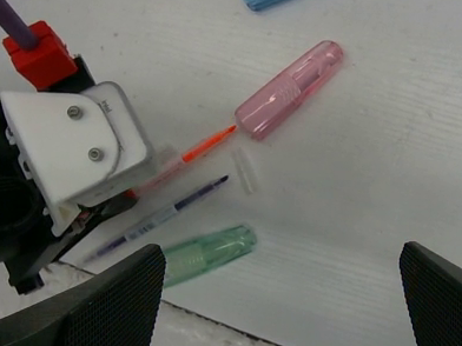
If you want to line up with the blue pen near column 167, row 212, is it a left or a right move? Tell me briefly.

Relative to my fingers, the blue pen near column 167, row 212 is on my left.

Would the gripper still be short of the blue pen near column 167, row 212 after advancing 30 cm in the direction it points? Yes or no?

No

